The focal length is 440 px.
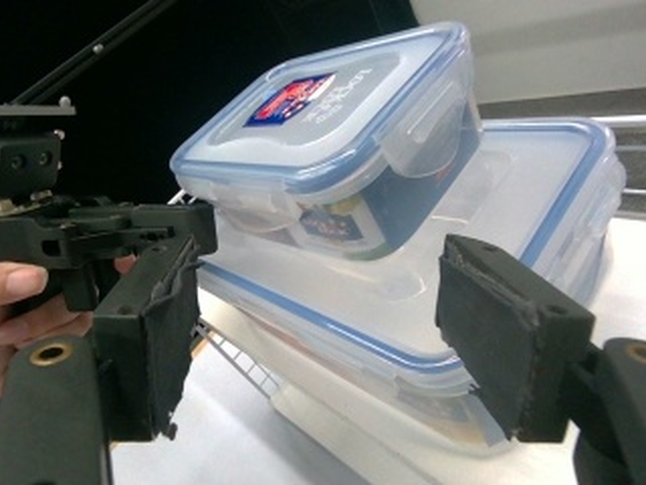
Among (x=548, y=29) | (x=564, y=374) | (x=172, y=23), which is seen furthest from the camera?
(x=548, y=29)

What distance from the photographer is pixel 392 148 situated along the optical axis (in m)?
0.154

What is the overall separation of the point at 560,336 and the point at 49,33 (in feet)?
3.863

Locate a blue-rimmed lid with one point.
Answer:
(340,122)

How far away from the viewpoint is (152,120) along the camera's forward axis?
1092mm

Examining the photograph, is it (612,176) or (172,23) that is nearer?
(612,176)

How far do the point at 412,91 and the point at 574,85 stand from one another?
5.509ft

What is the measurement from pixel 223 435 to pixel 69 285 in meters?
0.341

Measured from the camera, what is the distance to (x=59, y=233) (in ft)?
0.596

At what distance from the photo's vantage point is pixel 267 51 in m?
1.260

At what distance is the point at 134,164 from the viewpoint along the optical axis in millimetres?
1079

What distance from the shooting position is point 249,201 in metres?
0.180

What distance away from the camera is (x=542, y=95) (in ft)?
5.394

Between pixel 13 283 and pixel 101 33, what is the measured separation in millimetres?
1032

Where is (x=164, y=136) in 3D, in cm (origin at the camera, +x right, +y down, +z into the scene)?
(-41.8, -27.9, 111.9)

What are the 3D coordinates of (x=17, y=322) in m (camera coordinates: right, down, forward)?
(-0.159, 0.042, 0.212)

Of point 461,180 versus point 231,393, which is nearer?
point 461,180

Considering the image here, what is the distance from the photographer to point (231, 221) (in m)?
0.235
